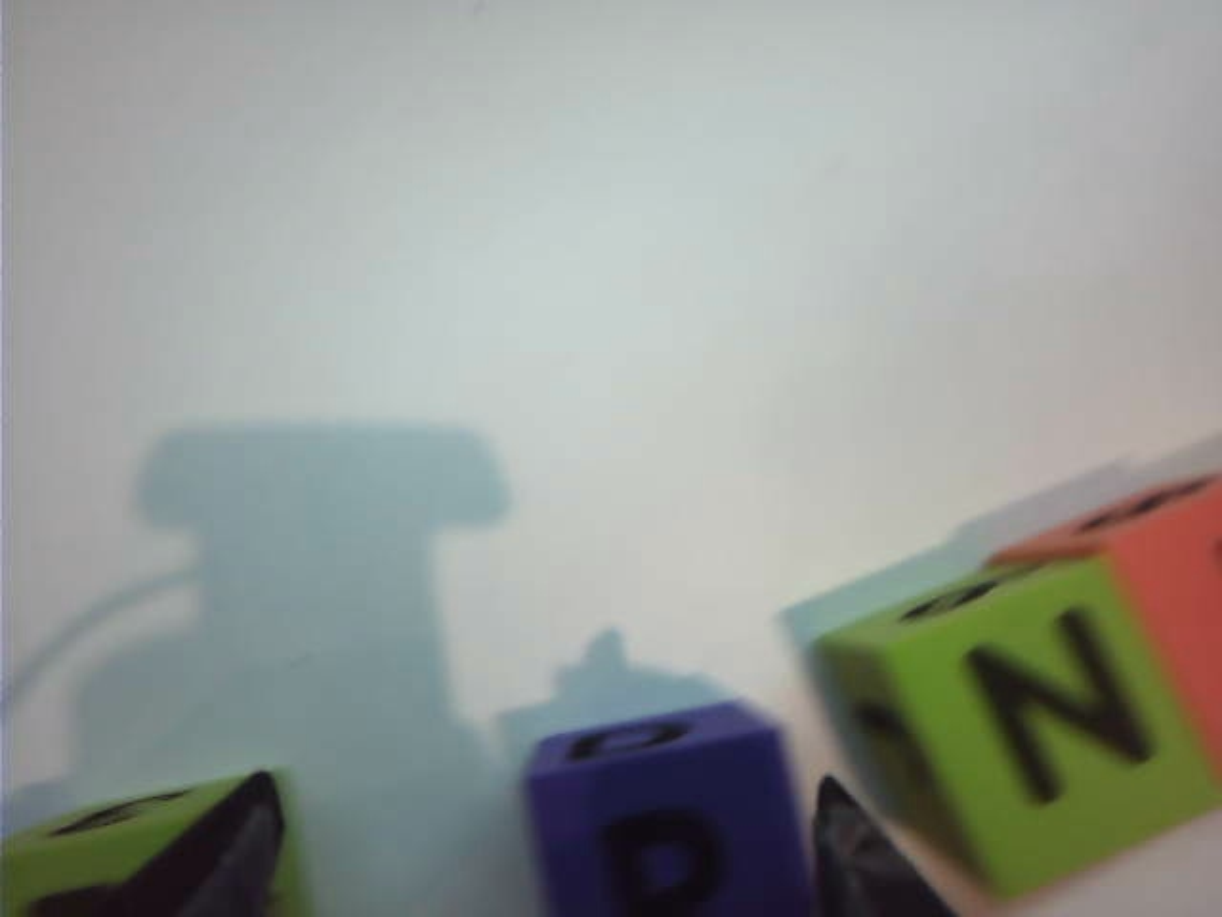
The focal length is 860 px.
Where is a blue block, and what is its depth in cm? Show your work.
Position in the image: (663, 812)
Edges: (537, 851), (792, 804)
Apparent span = √((792 − 537)² + (851 − 804)²) = 259 px
Physical span ≈ 4.7 cm
Distance from the camera = focal length × physical span ÷ apparent span = 860 × 4.7 ÷ 259 = 15.6 cm
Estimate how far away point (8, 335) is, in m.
0.220
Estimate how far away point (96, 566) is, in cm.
21.2
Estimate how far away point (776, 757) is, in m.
0.160
